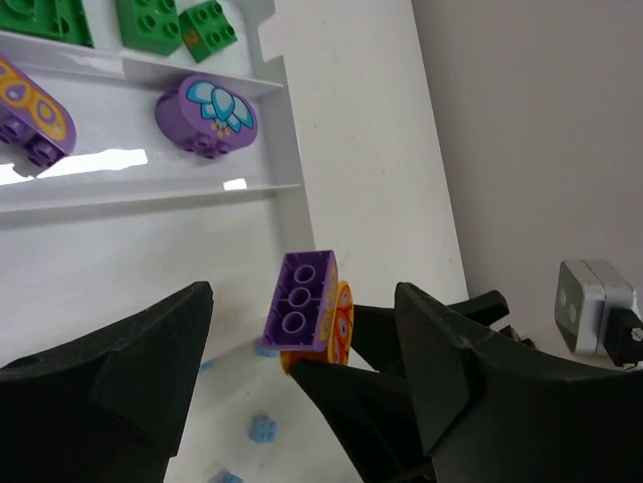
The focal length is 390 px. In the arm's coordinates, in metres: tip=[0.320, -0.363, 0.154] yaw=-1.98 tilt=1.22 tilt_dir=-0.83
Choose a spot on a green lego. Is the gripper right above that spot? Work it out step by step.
Green lego: pixel (148, 22)
Spot straight below the gripper: (141, 296)
Offset right in the picture: about -0.018 m
Offset up in the picture: about 0.169 m
Picture right, in the arm's axes = (cos(yaw), sin(yaw)) = (cos(-1.98), sin(-1.98)) = (-0.398, -0.917)
Picture up, in the arm's axes = (-sin(yaw), cos(yaw)) = (0.917, -0.398)
Move = offset right * picture right + offset up * picture up = -0.018 * (-0.398, -0.917) + 0.169 * (0.917, -0.398) = (0.162, -0.051) m
New position = tip + move = (0.320, -0.363) + (0.162, -0.051) = (0.482, -0.414) m
Length of the move = sqrt(0.162^2 + (-0.051)^2) = 0.170 m
Lined up (within 0.02 m)? 0.170 >= 0.02, so no
